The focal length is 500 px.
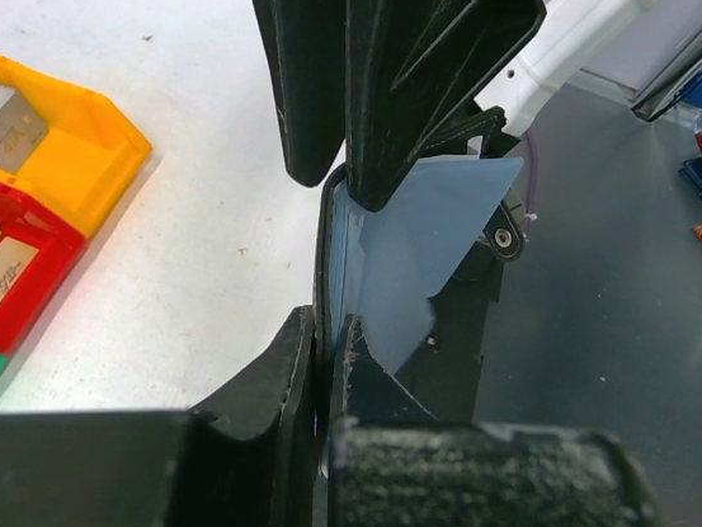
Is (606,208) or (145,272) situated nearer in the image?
(145,272)

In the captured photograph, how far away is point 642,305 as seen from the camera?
573 mm

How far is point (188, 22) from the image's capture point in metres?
0.631

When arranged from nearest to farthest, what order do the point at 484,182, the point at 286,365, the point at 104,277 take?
the point at 286,365 < the point at 484,182 < the point at 104,277

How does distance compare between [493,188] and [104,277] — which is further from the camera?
[104,277]

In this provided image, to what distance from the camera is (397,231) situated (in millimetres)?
194

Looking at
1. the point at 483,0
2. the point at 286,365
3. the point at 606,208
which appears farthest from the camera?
the point at 606,208

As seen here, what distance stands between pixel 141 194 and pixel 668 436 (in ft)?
1.974

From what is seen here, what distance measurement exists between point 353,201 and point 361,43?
0.150 feet

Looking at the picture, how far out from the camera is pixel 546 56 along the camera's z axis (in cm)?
40.6

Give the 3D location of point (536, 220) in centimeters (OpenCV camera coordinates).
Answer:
(22.0, -5.1, 59.6)

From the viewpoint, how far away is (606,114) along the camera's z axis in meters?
0.693

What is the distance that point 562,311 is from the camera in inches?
21.69

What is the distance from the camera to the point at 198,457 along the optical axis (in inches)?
1.44

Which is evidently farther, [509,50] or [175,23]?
[175,23]

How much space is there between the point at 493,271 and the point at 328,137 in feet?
1.353

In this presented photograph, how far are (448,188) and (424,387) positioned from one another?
326 mm

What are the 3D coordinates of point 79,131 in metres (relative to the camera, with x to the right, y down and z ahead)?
(-0.287, -0.140, 0.521)

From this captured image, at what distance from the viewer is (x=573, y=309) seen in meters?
0.555

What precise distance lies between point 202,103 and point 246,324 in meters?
0.276

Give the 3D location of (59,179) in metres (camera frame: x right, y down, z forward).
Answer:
(-0.302, -0.087, 0.508)

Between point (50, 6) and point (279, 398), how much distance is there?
717 millimetres

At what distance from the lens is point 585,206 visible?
618mm
